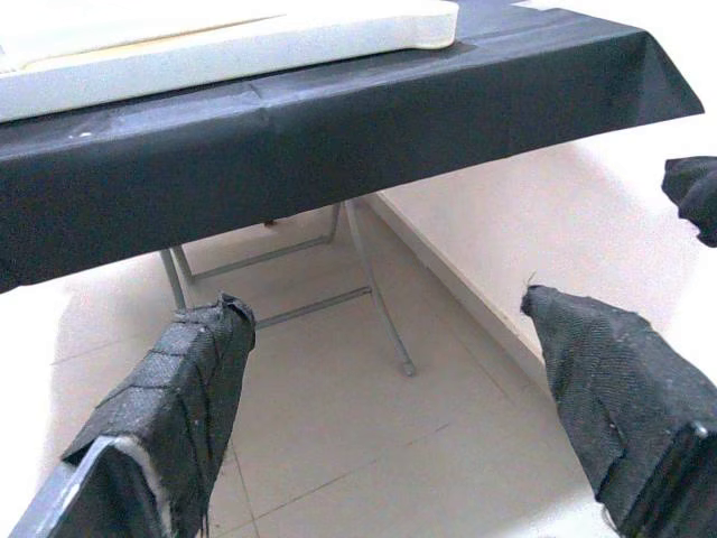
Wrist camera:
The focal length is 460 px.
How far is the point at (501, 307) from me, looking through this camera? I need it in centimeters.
About 100.0 cm
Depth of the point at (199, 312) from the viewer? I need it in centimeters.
About 8.7 cm
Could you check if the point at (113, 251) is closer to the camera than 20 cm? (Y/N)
N
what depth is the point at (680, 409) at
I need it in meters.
About 0.060 m
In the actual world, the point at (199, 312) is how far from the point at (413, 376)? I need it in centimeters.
About 96.0 cm
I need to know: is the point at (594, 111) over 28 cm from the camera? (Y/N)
Y
